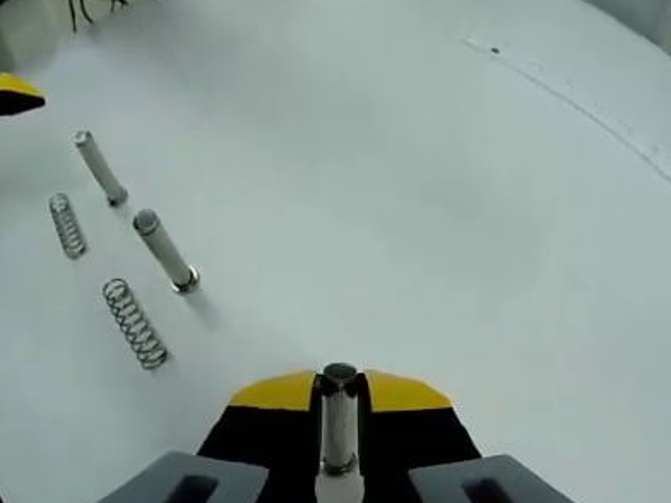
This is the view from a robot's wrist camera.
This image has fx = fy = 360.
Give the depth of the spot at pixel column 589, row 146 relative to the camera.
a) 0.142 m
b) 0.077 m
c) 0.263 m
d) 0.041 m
c

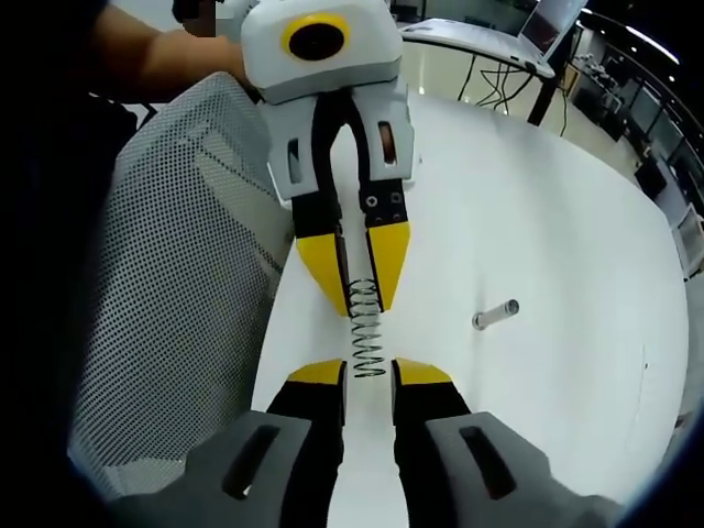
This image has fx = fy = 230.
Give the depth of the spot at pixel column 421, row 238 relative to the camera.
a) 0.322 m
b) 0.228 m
b

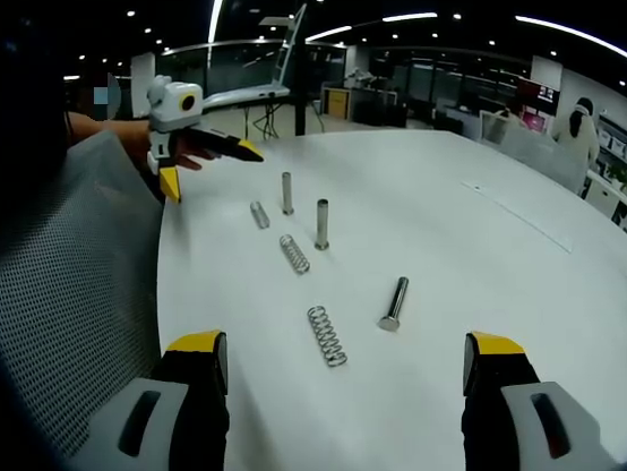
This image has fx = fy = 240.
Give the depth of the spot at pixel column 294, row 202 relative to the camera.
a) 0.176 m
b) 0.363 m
b

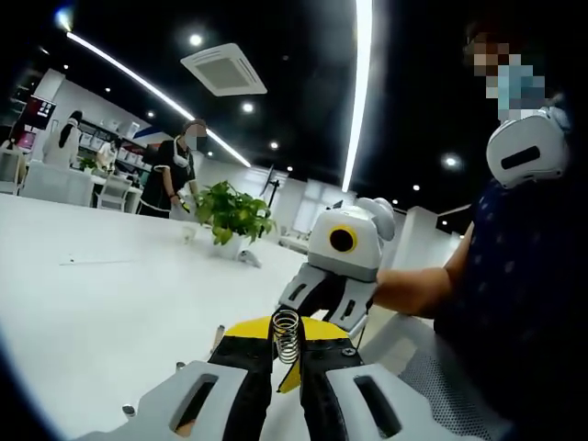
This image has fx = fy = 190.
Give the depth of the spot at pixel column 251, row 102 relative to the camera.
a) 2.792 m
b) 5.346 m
a

